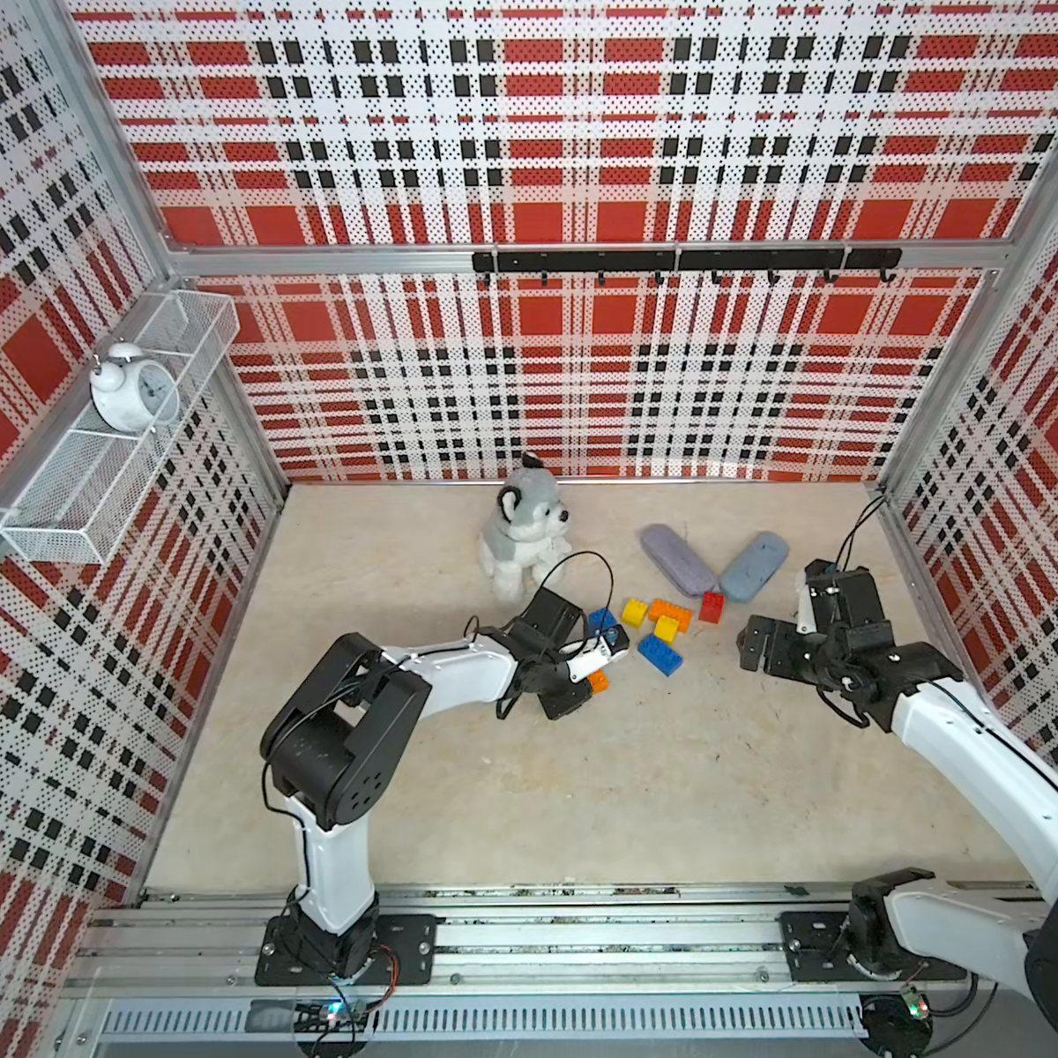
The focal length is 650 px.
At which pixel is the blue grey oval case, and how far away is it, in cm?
(764, 553), 109.0 cm
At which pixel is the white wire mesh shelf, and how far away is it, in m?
(78, 507), 0.695 m
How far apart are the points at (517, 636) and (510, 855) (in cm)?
28.8
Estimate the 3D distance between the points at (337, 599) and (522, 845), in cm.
50.5
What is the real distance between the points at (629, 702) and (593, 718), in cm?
6.1
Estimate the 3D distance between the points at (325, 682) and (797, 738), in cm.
67.6
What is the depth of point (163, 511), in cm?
93.0
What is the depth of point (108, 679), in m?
0.81
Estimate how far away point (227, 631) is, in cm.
108.8
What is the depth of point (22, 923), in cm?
67.4
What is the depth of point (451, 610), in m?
1.07
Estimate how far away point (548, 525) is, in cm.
96.2
